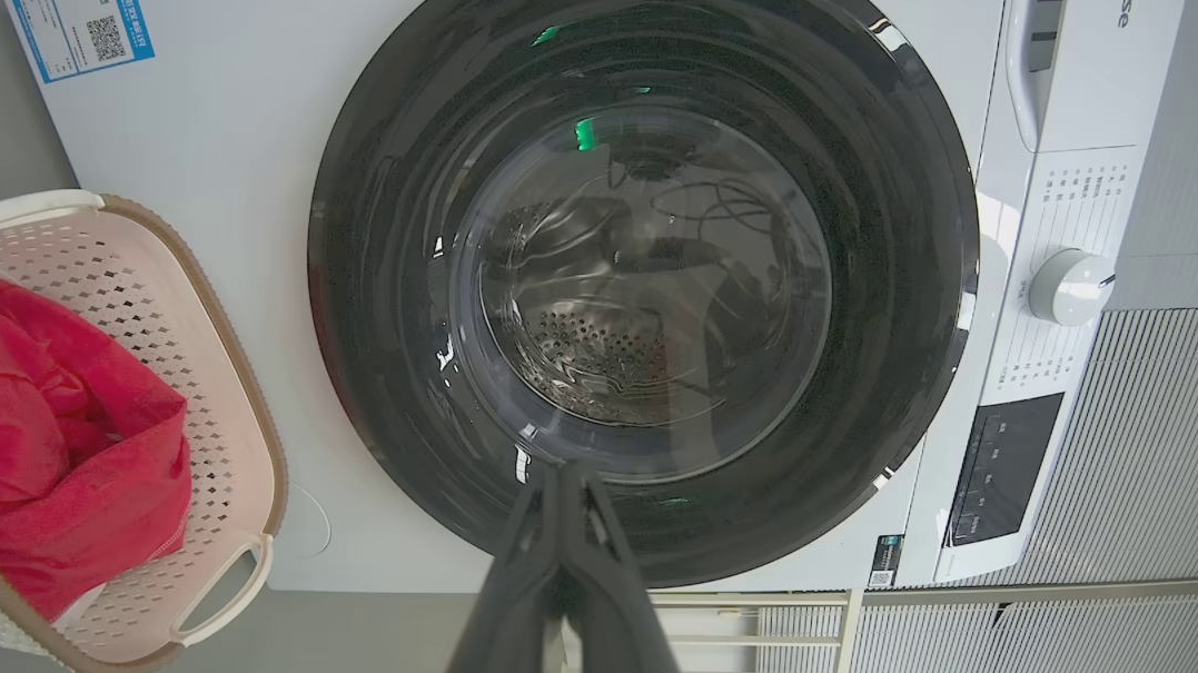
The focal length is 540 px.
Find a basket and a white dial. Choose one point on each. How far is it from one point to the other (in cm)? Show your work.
Basket: at (80, 245), depth ≈ 33.2 cm
White dial: at (1073, 278), depth ≈ 36.1 cm
Difference across the image ≈ 65.8 cm
Depth difference = 36.1 − 33.2 = 2.9 cm
Distance = √(difference across the image² + depth difference²) = √(65.8² + 2.9²) = 65.9 cm
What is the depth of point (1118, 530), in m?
1.220
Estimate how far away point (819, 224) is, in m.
0.362
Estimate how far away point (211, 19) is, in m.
0.336
